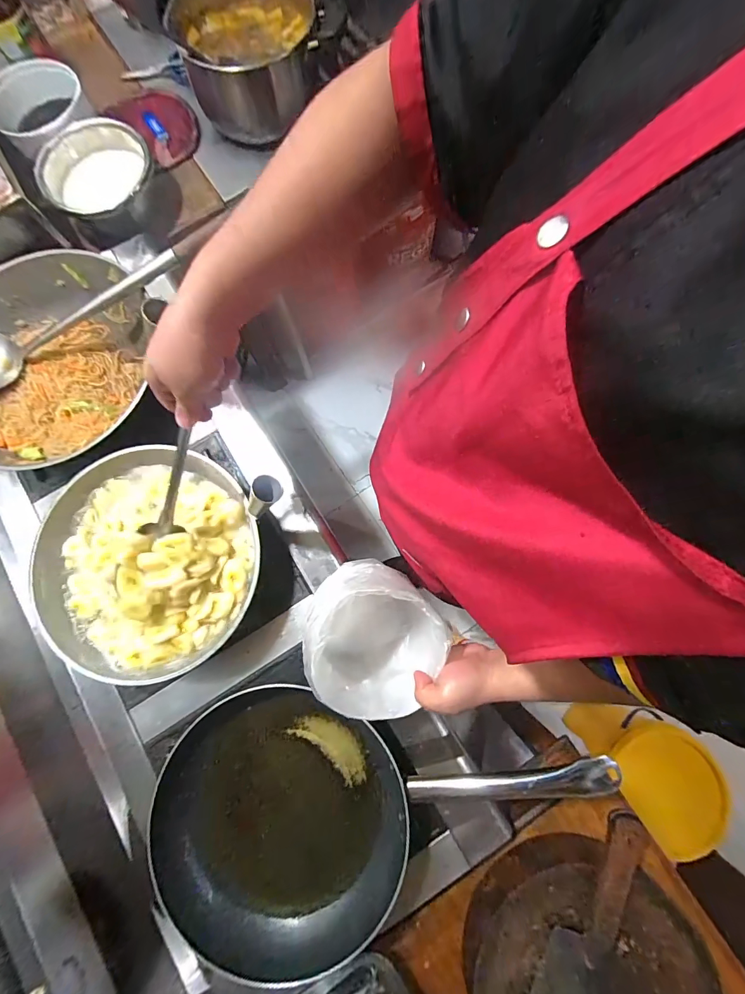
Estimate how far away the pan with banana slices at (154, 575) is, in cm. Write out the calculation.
Edges: (30, 561), (262, 561)
Actual span: about 29.9 cm
Span in the image = 262 - 30 = 232 px
Focal length: about 380 px
Depth = focal length * actual span / span in the image = 380 * 29.9 / 232 = 49.0 cm
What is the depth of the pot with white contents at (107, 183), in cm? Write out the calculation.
Edges: (73, 123), (163, 241)
Actual span: about 27.2 cm
Span in the image = sqrt((163 - 73)^2 + (241 - 123)^2) = 148 px
Depth = focal length * actual span / span in the image = 380 * 27.2 / 148 = 69.8 cm
